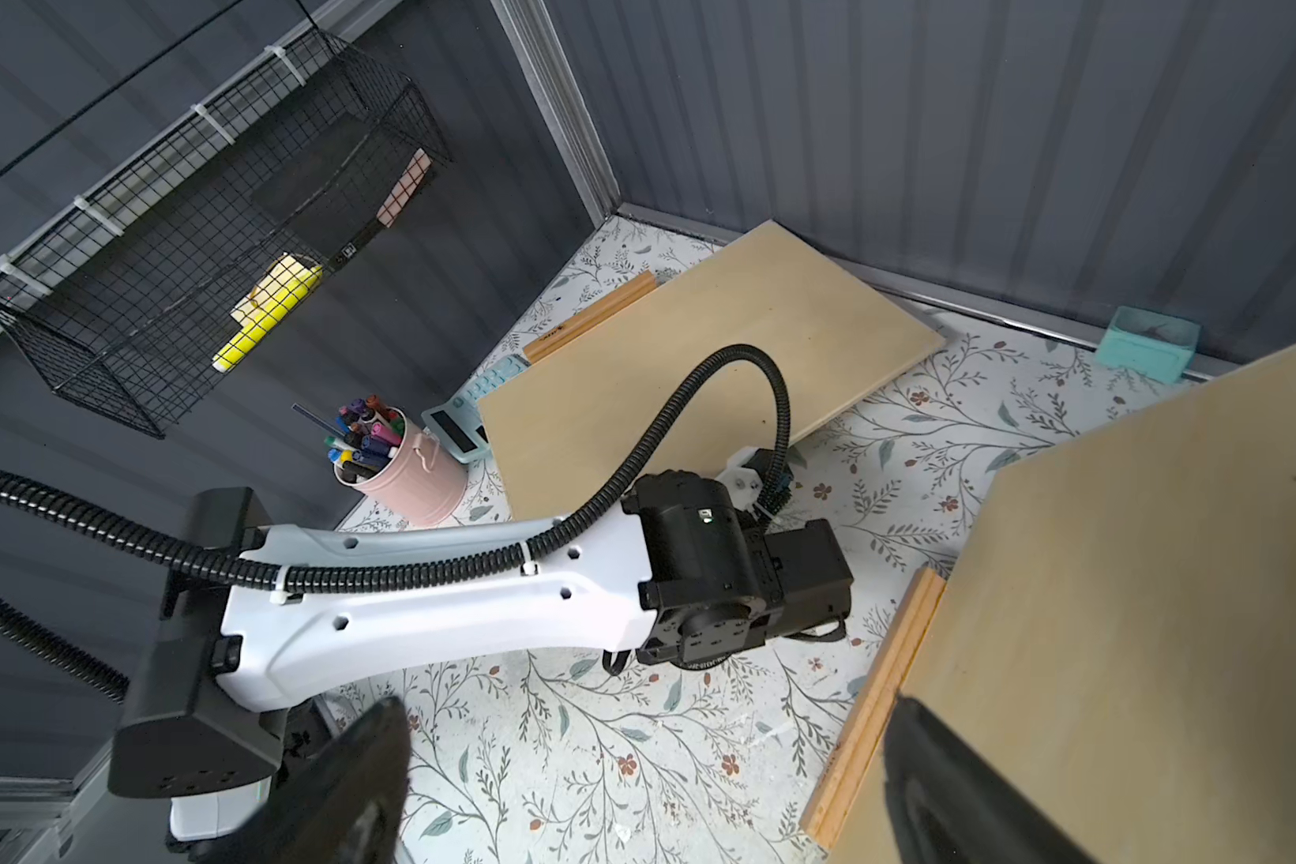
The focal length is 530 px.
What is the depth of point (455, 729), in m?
0.52
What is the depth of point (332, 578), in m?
0.22
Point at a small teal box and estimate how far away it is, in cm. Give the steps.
Position in the image: (1147, 342)
Opposite edges: (1139, 372), (1157, 313)
Apparent size = √((1157 − 1139)² + (372 − 313)²) = 62 px
Physical size ≈ 5.6 cm
Depth = focal length × physical size / apparent size = 530 × 5.6 / 62 = 47.9 cm
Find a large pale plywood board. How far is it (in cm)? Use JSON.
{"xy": [768, 295], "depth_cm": 61.4}
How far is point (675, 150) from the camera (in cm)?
70.7
